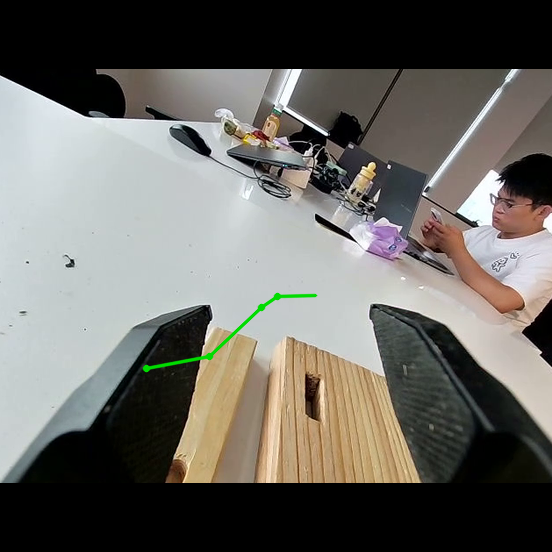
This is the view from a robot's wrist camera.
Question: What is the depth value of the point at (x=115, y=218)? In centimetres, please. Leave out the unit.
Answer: 27.7

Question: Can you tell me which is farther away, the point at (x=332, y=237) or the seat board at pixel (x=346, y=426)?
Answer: point at (x=332, y=237)

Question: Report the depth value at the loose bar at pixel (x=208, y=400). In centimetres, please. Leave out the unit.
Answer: 14.2

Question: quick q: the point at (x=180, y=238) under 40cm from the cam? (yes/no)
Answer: yes

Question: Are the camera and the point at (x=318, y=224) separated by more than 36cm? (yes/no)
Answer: yes

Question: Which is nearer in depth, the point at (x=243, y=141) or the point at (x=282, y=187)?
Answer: point at (x=282, y=187)

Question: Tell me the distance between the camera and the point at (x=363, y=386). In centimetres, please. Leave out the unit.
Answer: 19.1

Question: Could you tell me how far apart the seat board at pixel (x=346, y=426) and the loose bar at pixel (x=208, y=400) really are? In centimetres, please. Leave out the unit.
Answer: 8.4

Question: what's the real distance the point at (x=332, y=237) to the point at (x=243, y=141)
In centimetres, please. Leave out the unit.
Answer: 69.7

